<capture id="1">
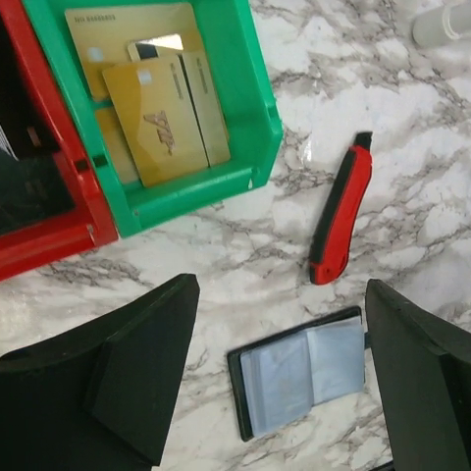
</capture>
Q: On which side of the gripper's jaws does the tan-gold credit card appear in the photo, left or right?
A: left
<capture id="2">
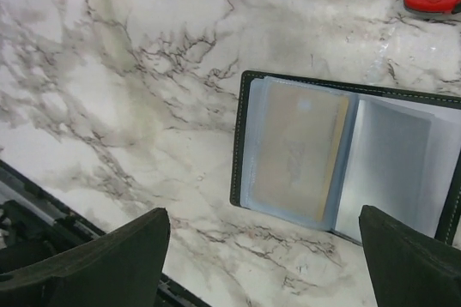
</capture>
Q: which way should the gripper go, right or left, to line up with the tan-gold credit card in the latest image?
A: right
